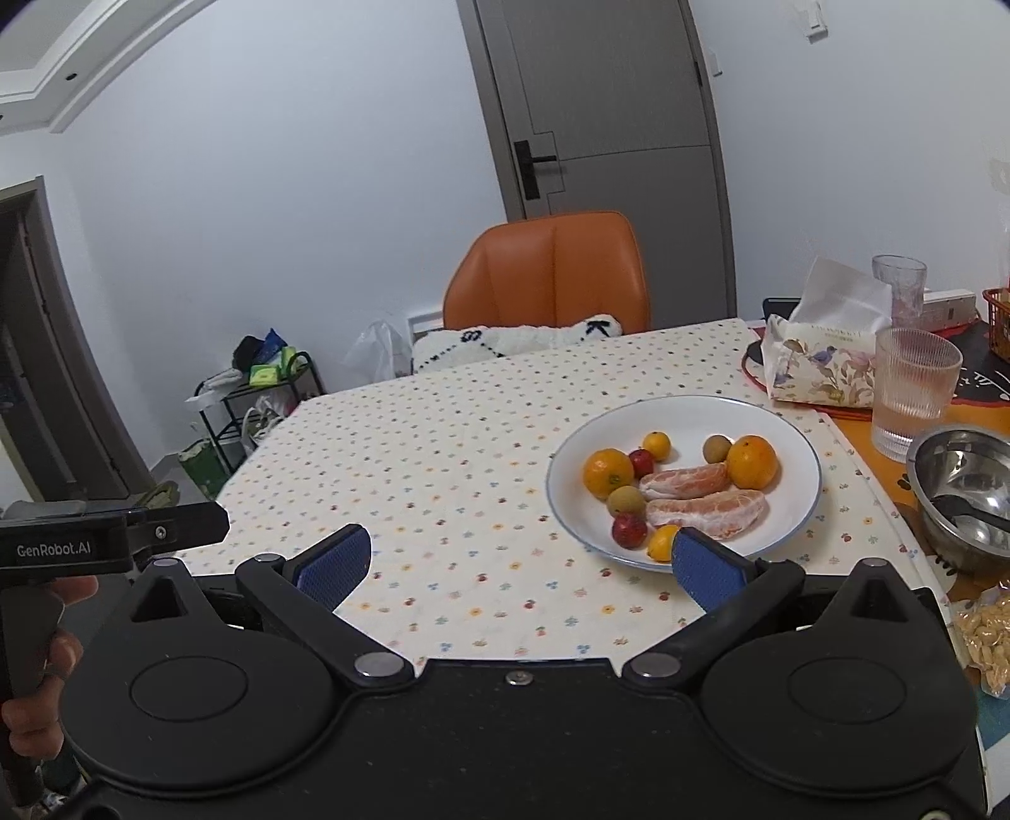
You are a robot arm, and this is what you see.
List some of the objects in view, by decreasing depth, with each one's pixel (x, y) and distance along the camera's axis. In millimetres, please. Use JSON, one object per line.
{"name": "black metal rack", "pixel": [301, 365], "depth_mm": 1938}
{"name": "brown leather chair", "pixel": [564, 270], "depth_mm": 959}
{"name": "white plate", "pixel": [688, 421], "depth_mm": 405}
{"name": "floral tissue pouch", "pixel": [812, 364], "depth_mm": 388}
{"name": "small yellow tomato", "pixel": [658, 444], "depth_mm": 386}
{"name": "clear ribbed glass", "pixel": [906, 277], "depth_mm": 383}
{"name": "green-brown round fruit", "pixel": [716, 448], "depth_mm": 360}
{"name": "green-brown round fruit", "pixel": [627, 499], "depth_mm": 333}
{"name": "peeled pomelo segment", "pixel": [701, 481], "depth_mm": 332}
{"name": "peeled pomelo segment", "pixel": [723, 515], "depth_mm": 293}
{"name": "small yellow tomato", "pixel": [659, 545], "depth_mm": 289}
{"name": "clear ribbed glass", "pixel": [918, 371], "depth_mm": 273}

